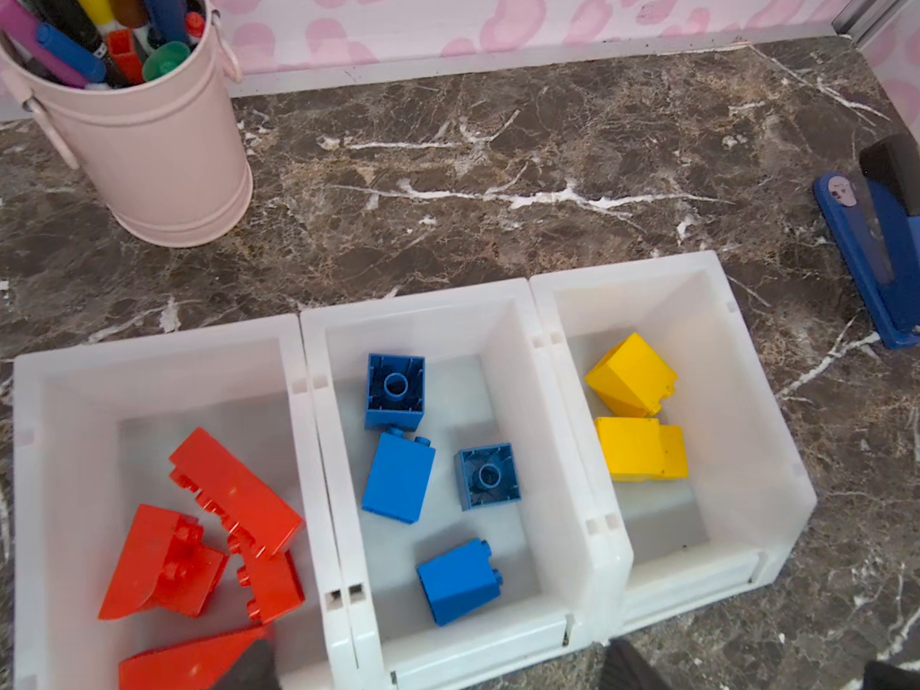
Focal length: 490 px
If a robot used the untouched red lego @ column 169, row 675's position as its estimate of where the blue brick @ column 403, row 465 is, which way would that estimate be off in the image, left or right?

Left

With a barrier placed midway between the blue brick @ column 403, row 465 and the untouched red lego @ column 169, row 675, which side of it in the image, left or right, would the arm reach to grab the blue brick @ column 403, row 465?

Right

